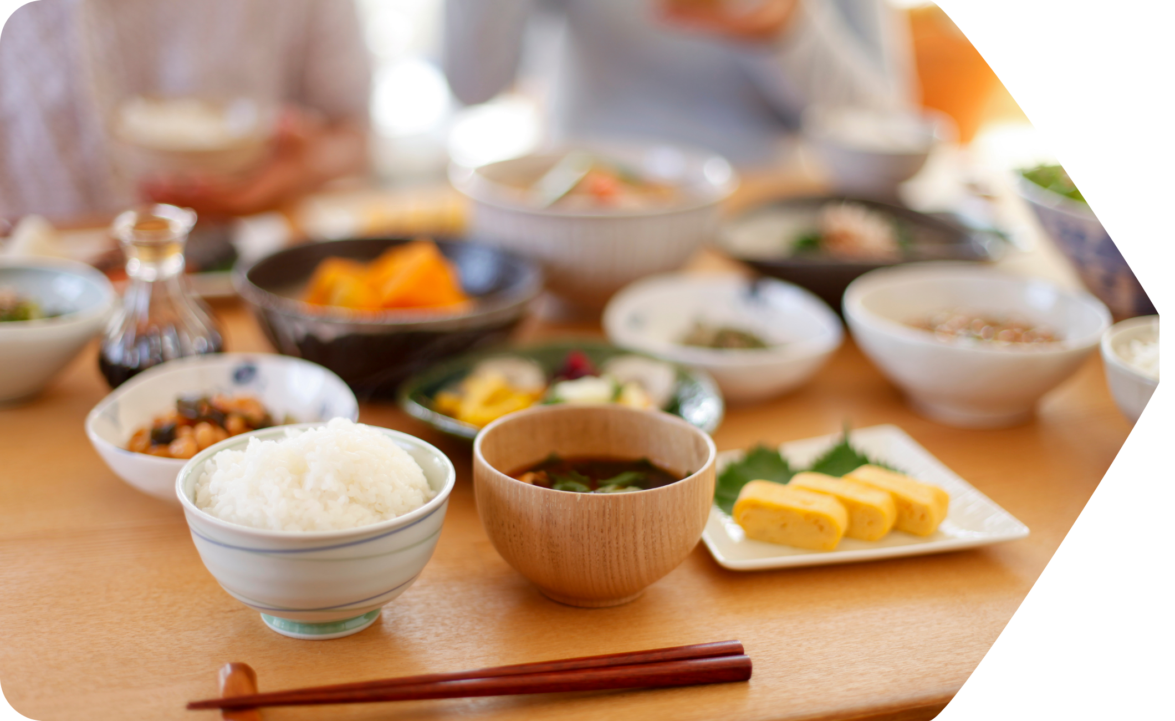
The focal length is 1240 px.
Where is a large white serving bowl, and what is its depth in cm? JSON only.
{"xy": [599, 232], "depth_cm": 80.9}
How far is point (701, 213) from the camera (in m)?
0.843
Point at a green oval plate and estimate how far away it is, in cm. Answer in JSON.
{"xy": [551, 356], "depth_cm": 72.6}
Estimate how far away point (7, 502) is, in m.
0.606
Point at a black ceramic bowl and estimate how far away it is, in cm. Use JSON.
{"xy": [386, 332], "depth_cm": 67.7}
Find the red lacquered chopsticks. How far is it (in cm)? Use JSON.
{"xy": [522, 679], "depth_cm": 49.6}
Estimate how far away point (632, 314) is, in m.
0.799
